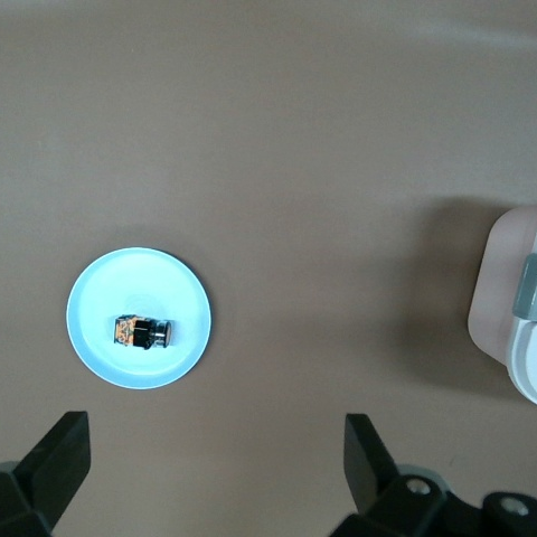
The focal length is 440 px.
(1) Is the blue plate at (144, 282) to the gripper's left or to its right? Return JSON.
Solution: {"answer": "left"}
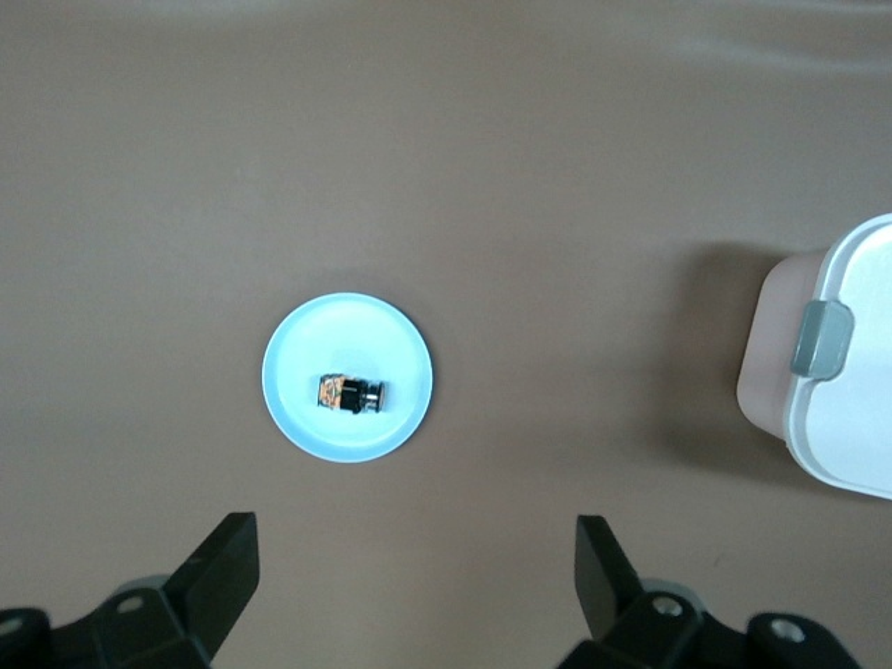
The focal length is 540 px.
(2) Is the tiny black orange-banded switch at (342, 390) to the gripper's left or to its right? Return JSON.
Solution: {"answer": "left"}
